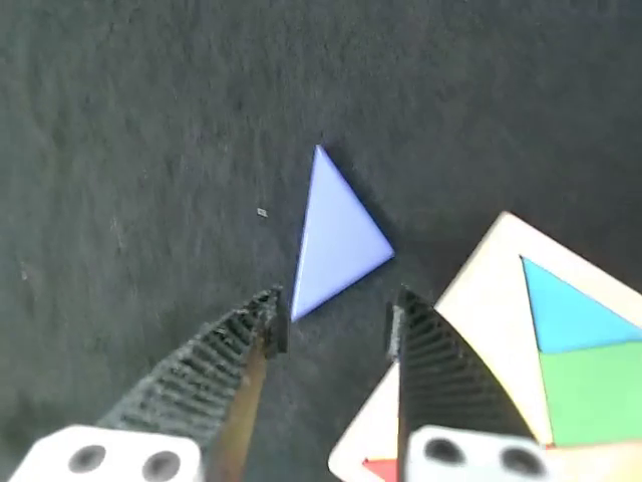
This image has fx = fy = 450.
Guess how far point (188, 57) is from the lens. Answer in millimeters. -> about 191 millimetres
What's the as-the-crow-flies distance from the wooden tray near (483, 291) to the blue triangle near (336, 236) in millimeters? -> about 60 millimetres
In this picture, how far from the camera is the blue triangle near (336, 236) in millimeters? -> about 186 millimetres
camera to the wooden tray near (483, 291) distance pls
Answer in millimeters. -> about 175 millimetres
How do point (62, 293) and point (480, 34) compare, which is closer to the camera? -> point (480, 34)
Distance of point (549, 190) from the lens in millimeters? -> about 170 millimetres
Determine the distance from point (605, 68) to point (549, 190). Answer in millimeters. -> about 46 millimetres
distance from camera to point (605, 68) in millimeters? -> about 161 millimetres
